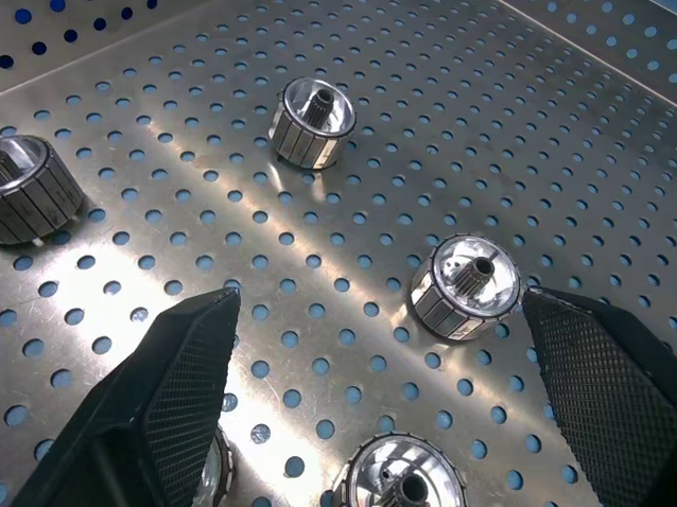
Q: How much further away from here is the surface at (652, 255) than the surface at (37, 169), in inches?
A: ~3.4 inches
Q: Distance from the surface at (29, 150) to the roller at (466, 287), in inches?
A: ~7.0 inches
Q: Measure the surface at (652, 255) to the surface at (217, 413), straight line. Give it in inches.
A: ~9.9 inches
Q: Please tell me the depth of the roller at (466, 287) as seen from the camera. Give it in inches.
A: ~6.4 inches
